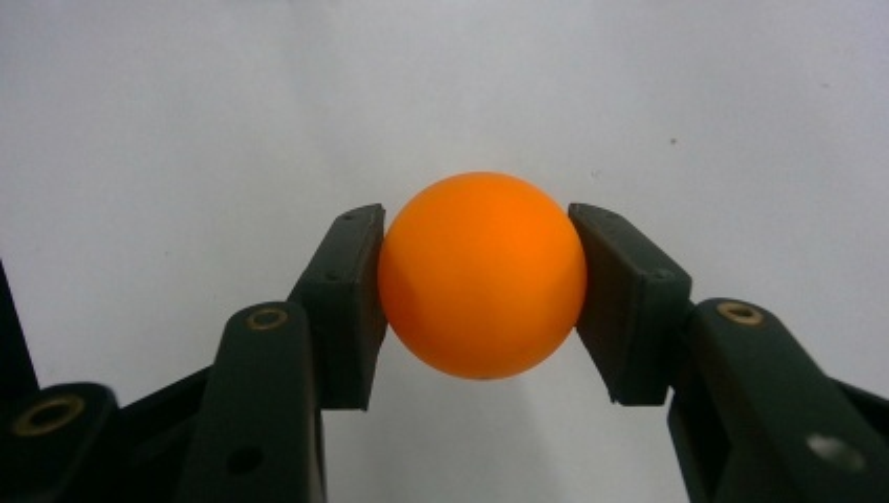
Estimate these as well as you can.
How far off is the orange ball at (483,265) from whoever took this picture?
Options: 25.1 cm | 8.5 cm | 43.0 cm | 14.6 cm
8.5 cm

Looking at the orange ball at (483,265), how wide is it?
Options: 8.6 cm | 4.2 cm
4.2 cm

